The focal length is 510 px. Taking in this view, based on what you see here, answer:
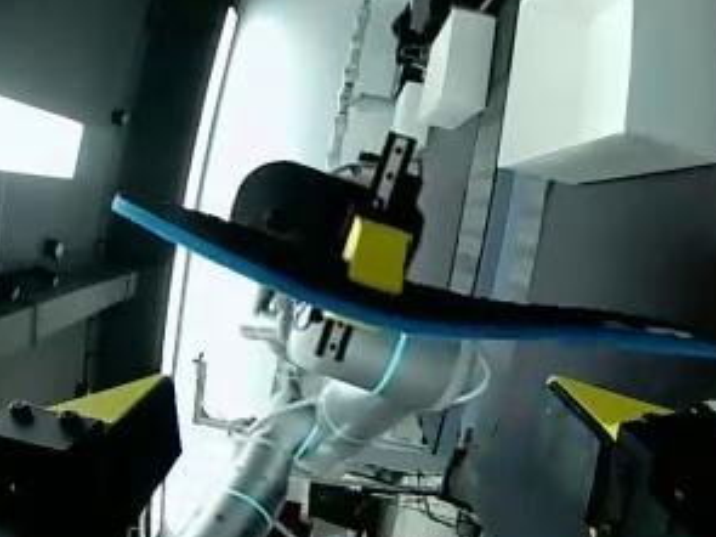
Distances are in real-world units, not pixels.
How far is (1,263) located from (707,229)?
379.9 cm

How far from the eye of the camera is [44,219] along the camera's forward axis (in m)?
3.478

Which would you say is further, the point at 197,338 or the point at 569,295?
the point at 197,338

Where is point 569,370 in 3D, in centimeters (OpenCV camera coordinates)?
(31.9, 16.3, 72.3)

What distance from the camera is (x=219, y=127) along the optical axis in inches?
188.42

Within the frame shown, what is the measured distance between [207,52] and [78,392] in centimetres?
373.8

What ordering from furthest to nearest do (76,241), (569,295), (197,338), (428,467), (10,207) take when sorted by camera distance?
(197,338), (76,241), (10,207), (428,467), (569,295)

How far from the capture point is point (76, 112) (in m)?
3.578

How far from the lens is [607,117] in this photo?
2.206ft

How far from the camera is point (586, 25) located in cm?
74.6

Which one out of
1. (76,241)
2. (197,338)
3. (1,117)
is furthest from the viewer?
(197,338)

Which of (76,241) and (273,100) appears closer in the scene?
(76,241)

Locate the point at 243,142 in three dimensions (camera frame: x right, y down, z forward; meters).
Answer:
(-1.121, -1.217, 4.793)

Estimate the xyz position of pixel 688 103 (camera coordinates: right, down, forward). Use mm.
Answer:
(335, -156, 418)

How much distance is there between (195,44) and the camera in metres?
4.565

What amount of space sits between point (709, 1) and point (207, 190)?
4848 mm

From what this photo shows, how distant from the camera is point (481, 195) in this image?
134.8 centimetres

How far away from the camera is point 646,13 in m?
0.404

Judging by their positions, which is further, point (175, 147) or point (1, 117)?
point (175, 147)

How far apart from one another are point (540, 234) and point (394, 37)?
13.874 ft

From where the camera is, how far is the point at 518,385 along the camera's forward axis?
90.6cm

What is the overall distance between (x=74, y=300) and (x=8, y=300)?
0.762 metres

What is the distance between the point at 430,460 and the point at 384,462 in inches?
8.30
